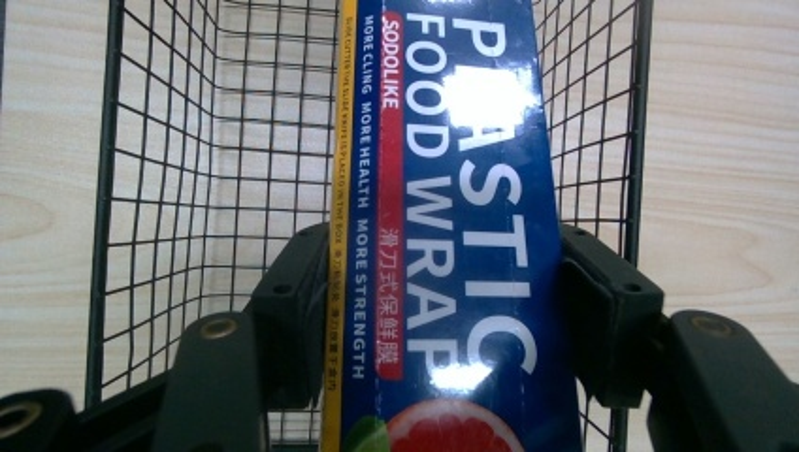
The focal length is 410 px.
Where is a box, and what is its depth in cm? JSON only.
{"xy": [451, 379], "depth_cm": 7.4}
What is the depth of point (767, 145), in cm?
21.3
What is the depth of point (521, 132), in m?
0.09
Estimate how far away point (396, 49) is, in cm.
9.0
